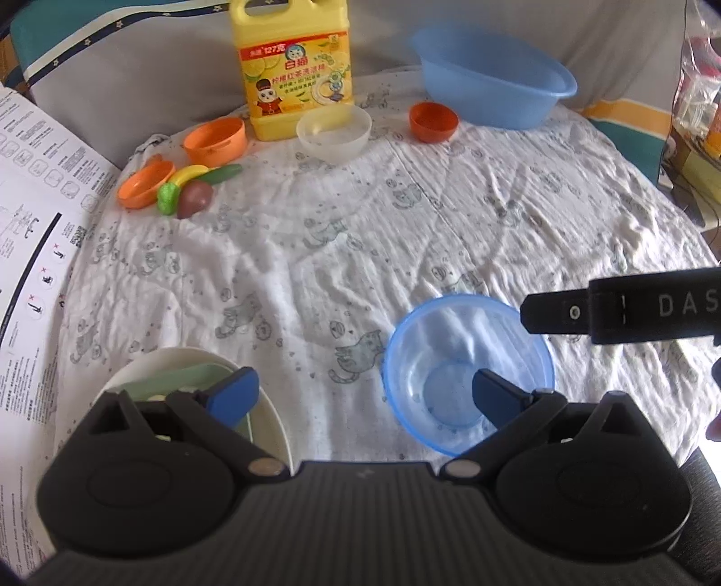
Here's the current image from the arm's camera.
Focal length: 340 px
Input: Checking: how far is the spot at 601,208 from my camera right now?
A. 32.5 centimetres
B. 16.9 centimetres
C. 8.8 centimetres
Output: A. 32.5 centimetres
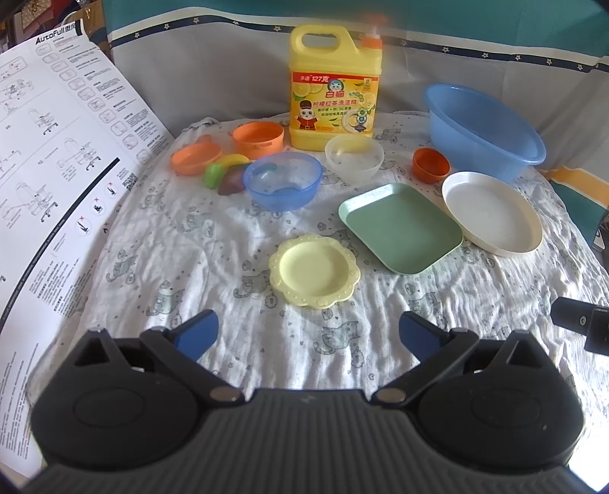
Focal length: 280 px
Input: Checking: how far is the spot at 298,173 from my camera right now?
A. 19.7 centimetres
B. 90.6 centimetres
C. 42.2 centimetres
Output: C. 42.2 centimetres
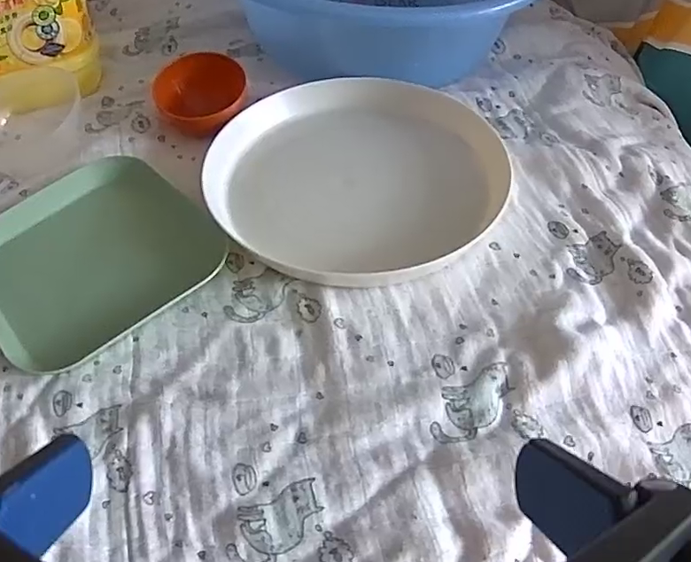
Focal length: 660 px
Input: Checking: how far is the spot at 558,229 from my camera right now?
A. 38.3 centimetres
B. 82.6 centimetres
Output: A. 38.3 centimetres
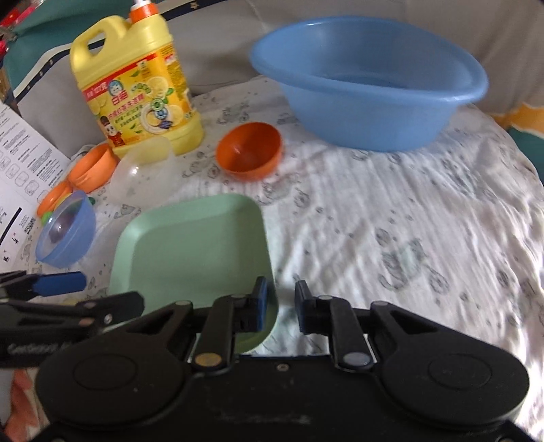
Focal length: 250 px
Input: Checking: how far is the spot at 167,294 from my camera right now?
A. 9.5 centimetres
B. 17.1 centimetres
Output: B. 17.1 centimetres
